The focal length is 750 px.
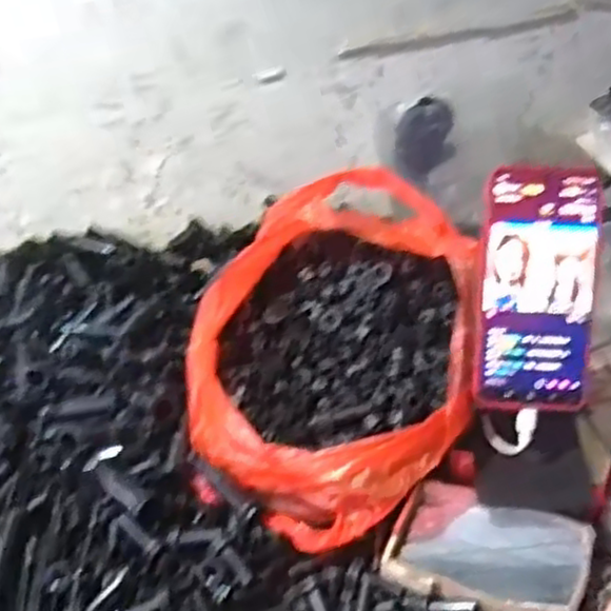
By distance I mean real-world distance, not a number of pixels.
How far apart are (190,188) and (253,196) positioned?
68mm

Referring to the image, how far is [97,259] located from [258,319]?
0.26 m

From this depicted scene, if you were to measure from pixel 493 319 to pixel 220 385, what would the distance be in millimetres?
202

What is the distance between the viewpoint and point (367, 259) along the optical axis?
2.021 ft

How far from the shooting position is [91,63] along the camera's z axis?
29.36 inches

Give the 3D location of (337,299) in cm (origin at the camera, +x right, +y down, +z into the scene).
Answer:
(2.6, -0.4, 61.4)

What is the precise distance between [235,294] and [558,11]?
19.38 inches

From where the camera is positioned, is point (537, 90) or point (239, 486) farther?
point (537, 90)

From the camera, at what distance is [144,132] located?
0.79 meters

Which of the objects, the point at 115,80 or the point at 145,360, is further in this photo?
the point at 115,80

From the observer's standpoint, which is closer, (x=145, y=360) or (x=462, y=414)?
(x=462, y=414)

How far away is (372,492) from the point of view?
1.637 ft

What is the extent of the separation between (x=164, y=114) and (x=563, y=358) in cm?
47.7

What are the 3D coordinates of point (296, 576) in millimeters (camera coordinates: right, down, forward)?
(-6, 187, 507)

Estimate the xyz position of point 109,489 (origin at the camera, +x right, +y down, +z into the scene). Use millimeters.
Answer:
(-141, 132, 538)

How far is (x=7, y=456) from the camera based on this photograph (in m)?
0.59

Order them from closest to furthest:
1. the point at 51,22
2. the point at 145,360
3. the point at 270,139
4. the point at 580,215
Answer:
the point at 580,215 < the point at 145,360 < the point at 51,22 < the point at 270,139

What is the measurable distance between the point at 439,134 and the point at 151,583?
0.45 metres

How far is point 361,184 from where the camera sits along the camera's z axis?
610 mm

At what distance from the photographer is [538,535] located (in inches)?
20.37

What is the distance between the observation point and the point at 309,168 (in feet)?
2.66

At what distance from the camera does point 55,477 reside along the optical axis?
0.58 meters

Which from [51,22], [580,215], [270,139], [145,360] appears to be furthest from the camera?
[270,139]
